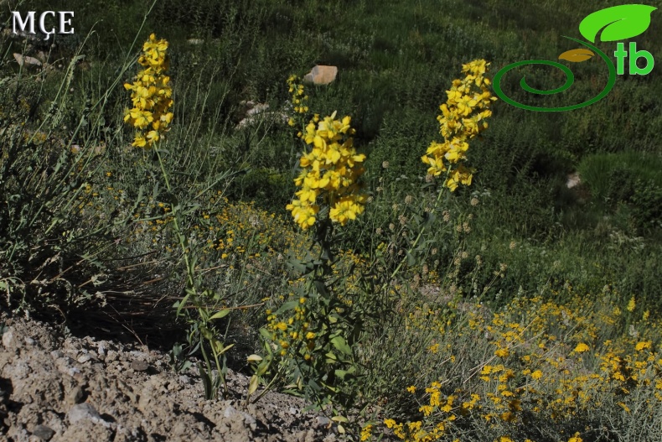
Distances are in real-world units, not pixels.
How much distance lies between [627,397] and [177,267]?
1.92m

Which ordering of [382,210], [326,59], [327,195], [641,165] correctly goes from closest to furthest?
[327,195]
[382,210]
[641,165]
[326,59]

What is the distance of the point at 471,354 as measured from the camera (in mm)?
3129

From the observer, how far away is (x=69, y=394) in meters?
2.03

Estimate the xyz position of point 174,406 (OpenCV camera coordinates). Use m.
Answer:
(-0.49, 0.58, 2.12)

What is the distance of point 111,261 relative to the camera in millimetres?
2643

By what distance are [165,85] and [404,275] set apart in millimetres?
1173

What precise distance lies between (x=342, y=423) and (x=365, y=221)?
3318 mm

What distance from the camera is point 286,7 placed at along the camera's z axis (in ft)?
37.3

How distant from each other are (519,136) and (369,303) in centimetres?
583

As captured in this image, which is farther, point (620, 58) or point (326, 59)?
point (620, 58)

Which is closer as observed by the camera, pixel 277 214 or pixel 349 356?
pixel 349 356

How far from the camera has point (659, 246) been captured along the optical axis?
6.84 meters

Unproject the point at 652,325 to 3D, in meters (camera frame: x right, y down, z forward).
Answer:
(2.39, 0.78, 5.02)

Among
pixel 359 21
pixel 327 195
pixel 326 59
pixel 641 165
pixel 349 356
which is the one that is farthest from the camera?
pixel 359 21

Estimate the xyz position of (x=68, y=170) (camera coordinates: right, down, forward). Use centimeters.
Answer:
(-94, -18, 242)

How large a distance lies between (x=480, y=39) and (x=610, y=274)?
283 inches

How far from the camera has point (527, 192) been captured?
7.26 m

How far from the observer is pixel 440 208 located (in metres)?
2.51

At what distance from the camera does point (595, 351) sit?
4383 mm

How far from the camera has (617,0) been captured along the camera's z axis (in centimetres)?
1678

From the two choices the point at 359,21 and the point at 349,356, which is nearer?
the point at 349,356

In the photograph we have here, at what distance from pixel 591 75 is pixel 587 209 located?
4171 millimetres
